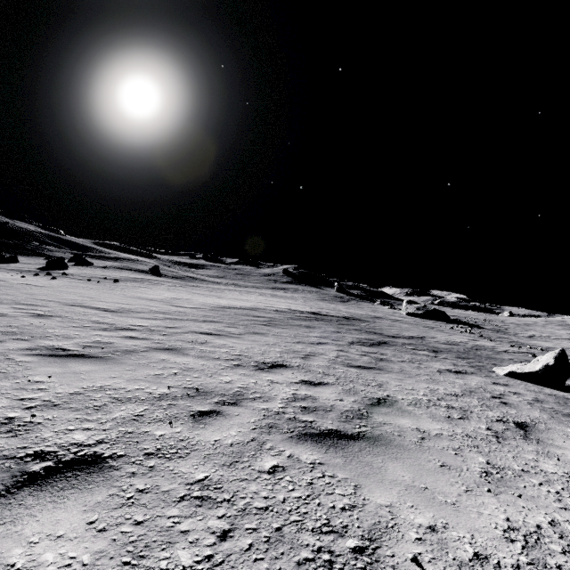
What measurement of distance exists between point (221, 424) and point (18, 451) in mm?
1563

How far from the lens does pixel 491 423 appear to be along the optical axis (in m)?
4.34

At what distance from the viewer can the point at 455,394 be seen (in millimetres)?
5758

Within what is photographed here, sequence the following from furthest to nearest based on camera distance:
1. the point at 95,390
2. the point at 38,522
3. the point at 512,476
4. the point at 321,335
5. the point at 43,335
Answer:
1. the point at 321,335
2. the point at 43,335
3. the point at 95,390
4. the point at 512,476
5. the point at 38,522

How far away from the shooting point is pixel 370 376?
6172 mm

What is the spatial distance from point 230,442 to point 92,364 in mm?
2819

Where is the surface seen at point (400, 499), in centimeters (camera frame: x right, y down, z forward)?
(88, 164, 218)

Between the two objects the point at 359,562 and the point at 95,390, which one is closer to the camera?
the point at 359,562

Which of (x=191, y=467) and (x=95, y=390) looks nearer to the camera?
(x=191, y=467)

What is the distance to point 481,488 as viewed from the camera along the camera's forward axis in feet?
8.21

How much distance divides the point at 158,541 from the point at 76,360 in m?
3.71

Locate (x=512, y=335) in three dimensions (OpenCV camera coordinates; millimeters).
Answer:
(25600, 5661, 32062)

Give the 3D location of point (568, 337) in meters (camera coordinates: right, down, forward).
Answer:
(34.59, 6.46, 34.75)

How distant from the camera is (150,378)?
3.97 meters

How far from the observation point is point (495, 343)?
19281 mm

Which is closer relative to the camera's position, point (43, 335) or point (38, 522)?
point (38, 522)

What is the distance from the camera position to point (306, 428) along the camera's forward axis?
3154 mm

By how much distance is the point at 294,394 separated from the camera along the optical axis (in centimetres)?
422

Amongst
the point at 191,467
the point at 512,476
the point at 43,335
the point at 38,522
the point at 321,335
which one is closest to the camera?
the point at 38,522

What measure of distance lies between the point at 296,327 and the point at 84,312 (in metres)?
8.01

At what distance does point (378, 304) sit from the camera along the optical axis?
57.2 metres

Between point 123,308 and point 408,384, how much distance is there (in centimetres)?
997

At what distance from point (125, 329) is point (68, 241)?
221 ft
